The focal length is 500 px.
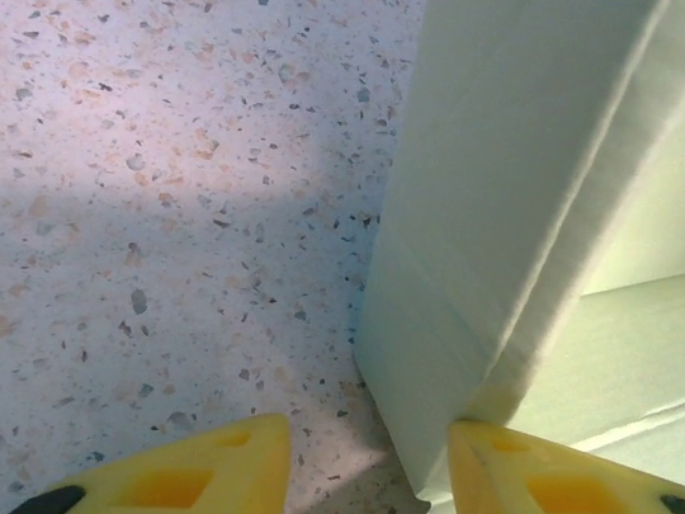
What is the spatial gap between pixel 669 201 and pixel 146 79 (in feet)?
0.476

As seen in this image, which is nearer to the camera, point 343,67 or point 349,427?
point 349,427

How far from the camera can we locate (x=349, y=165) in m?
0.141

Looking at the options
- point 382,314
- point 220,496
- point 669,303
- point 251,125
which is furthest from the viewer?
point 669,303

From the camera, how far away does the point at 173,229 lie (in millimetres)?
121

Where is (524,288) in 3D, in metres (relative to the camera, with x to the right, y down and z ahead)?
(0.026, 0.005, 0.070)

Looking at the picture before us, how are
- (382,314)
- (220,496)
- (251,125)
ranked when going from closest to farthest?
(220,496) → (382,314) → (251,125)

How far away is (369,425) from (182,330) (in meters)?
0.052

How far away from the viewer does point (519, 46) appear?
0.061 m

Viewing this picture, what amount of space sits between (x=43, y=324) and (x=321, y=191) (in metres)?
0.072

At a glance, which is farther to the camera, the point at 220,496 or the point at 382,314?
the point at 382,314

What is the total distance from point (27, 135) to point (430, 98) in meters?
0.093

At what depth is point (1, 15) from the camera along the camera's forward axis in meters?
0.119

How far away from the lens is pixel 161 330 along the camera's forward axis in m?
0.115

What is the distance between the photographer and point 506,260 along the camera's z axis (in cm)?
7.1

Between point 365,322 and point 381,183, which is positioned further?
point 381,183

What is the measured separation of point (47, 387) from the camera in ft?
0.345

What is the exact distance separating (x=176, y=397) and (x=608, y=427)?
0.122 m

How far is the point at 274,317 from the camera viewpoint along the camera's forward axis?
124 mm

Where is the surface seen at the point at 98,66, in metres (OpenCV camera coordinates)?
(-0.060, -0.047, 0.124)

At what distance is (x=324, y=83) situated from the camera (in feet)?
0.472

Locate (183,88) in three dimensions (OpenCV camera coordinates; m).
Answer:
(-0.041, -0.044, 0.130)
